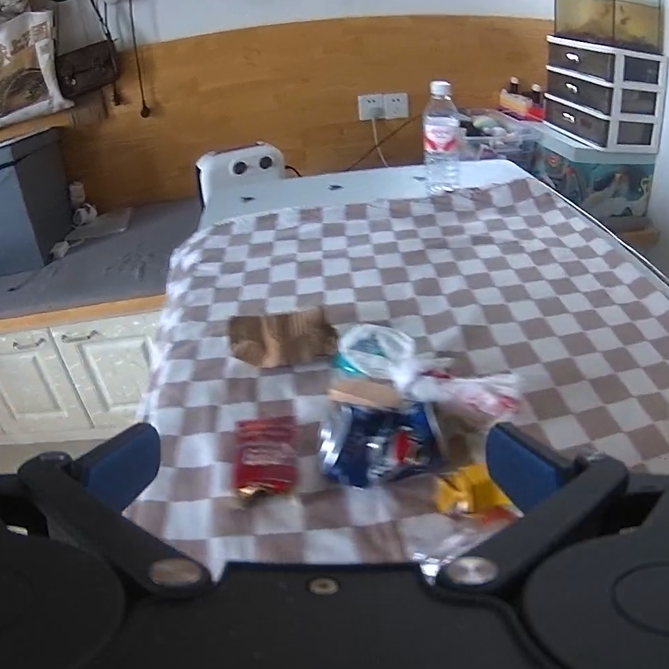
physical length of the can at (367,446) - 97 mm
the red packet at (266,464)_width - 51 mm
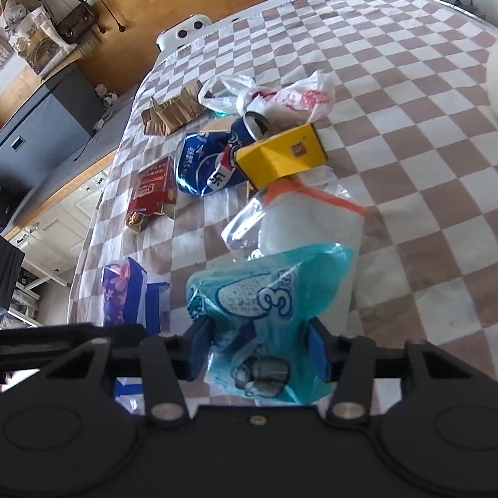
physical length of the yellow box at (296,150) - 52 mm
